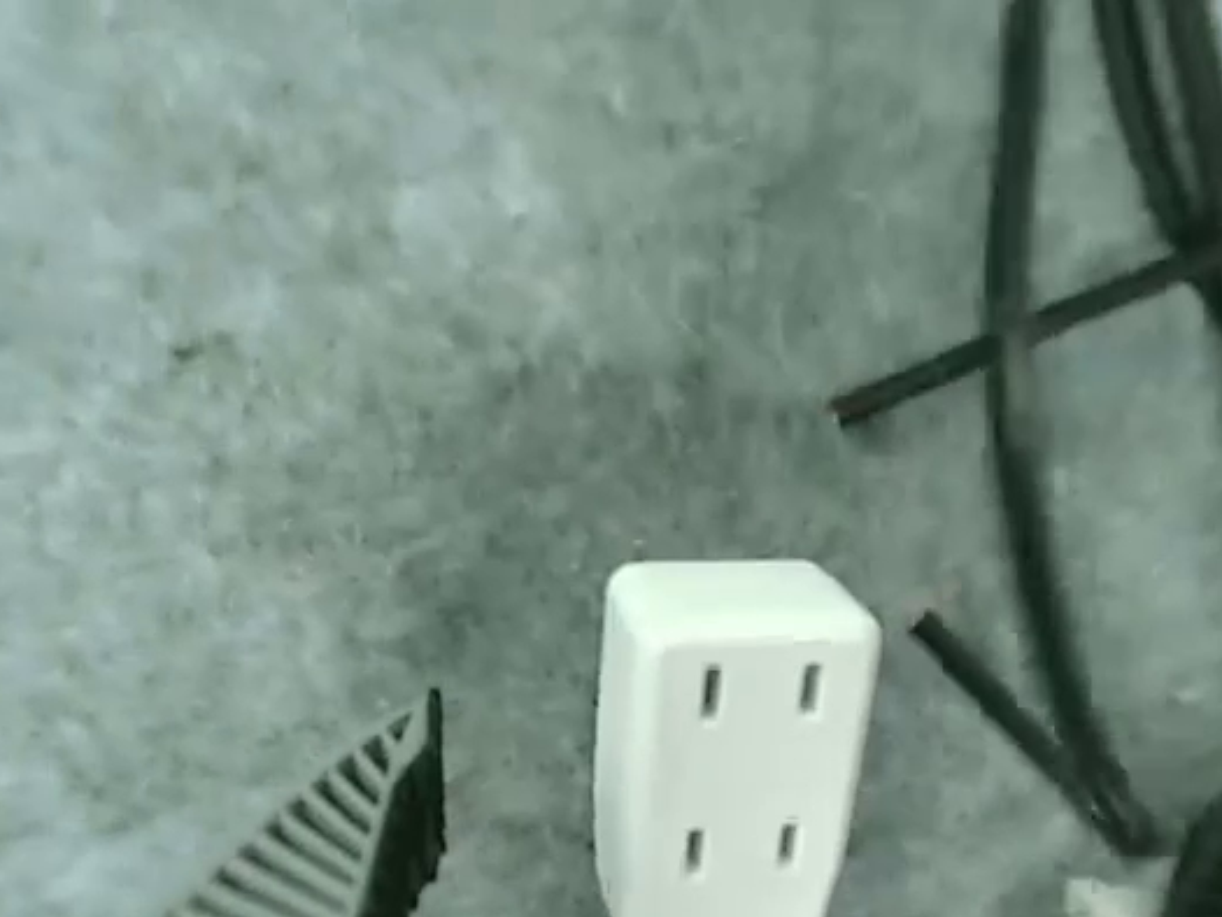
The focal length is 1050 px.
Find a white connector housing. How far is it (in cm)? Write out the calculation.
Pixel: (739, 664)
Edge pixels: (597, 757), (857, 774)
Apparent size = √((857 − 597)² + (774 − 757)²) = 261 px
Actual size ≈ 3.2 cm
Depth = focal length × actual size ÷ apparent size = 1050 × 3.2 ÷ 261 = 12.9 cm
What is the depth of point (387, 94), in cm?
12.7
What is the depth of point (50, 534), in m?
0.130
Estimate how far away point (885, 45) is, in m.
0.135
